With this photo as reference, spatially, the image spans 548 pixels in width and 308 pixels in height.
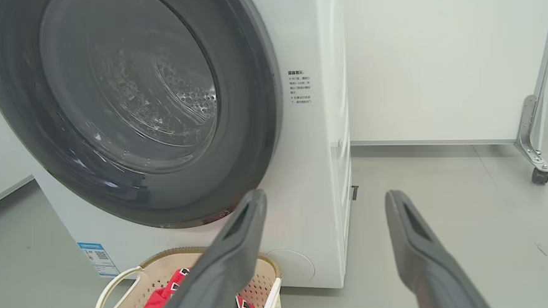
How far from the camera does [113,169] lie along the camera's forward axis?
0.567 metres

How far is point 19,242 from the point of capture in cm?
101.1

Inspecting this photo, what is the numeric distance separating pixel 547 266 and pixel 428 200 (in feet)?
1.115

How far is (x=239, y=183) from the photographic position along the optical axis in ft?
1.515

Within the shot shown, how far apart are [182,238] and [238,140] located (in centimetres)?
26.1

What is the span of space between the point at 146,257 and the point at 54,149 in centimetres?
26.1

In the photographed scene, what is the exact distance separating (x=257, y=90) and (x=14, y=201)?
1.409 m

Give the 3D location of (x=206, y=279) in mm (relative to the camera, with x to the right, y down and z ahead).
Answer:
(-16, 30, 72)

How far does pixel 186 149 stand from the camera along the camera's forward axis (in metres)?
0.534

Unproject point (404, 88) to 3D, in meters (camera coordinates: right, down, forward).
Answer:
(0.418, -0.213, 0.967)

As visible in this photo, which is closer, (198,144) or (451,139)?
(198,144)

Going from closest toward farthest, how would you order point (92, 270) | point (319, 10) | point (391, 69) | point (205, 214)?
point (319, 10) < point (205, 214) < point (92, 270) < point (391, 69)

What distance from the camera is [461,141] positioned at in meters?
0.990

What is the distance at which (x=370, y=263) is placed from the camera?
26.12 inches

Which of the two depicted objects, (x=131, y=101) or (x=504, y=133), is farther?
(x=504, y=133)

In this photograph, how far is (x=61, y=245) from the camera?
37.37 inches

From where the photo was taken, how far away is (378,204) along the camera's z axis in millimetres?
867

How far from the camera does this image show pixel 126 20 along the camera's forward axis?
48.3 centimetres

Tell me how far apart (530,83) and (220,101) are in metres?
0.955

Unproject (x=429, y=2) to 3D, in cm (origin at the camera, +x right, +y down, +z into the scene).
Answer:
(43.4, -42.4, 85.0)

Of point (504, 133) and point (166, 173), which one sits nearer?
point (166, 173)

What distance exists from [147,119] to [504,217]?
0.867 metres

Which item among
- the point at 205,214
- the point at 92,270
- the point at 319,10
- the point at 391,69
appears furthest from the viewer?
the point at 391,69
